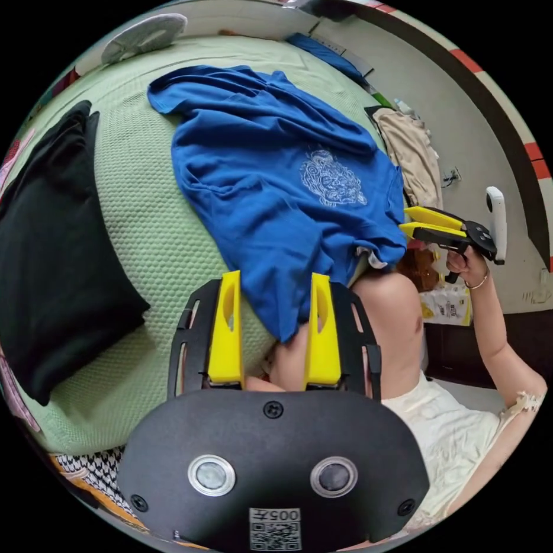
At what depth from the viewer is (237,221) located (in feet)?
0.509

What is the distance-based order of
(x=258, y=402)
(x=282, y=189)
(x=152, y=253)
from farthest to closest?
(x=282, y=189) → (x=152, y=253) → (x=258, y=402)

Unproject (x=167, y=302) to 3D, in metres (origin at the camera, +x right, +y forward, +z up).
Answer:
(-0.110, 0.146, -0.025)

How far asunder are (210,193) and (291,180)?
106 mm

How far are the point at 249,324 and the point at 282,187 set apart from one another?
16.1cm

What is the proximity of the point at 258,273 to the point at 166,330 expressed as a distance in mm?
115

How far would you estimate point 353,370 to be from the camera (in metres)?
0.064

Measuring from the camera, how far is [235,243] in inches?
6.23

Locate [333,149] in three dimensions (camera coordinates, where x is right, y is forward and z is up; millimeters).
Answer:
(97, 227, 219)

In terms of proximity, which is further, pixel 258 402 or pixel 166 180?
pixel 166 180

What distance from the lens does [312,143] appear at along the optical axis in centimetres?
21.2

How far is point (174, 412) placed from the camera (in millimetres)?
40

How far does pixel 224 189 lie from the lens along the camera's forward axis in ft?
0.516

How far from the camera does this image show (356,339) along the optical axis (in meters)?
0.077

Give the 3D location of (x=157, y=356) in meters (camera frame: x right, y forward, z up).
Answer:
(-0.127, 0.137, -0.083)

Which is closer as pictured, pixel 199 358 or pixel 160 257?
pixel 199 358

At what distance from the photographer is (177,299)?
150 mm

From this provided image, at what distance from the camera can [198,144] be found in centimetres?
15.0

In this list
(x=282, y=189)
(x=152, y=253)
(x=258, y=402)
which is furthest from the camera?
(x=282, y=189)

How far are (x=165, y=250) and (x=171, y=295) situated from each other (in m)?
0.045

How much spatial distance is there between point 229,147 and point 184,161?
0.198 feet

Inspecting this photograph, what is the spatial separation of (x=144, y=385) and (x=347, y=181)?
0.397 metres
